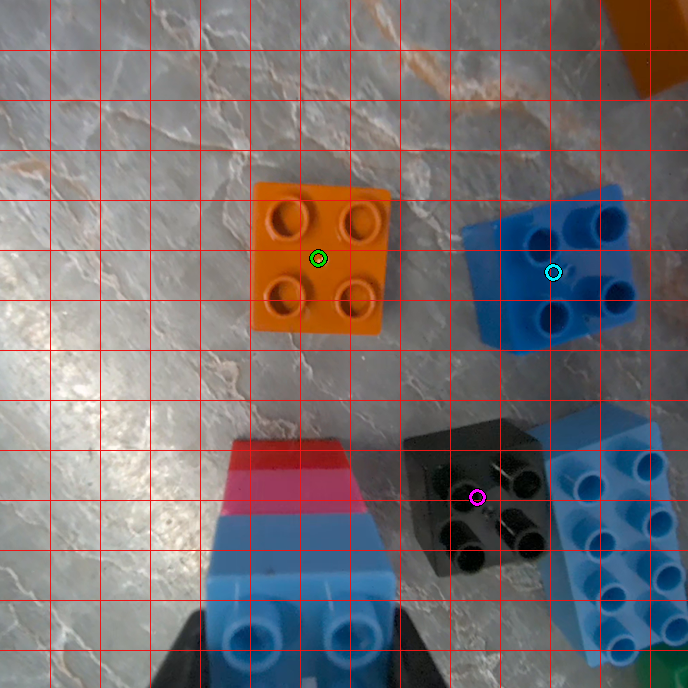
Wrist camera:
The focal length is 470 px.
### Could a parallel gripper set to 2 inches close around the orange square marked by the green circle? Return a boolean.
true

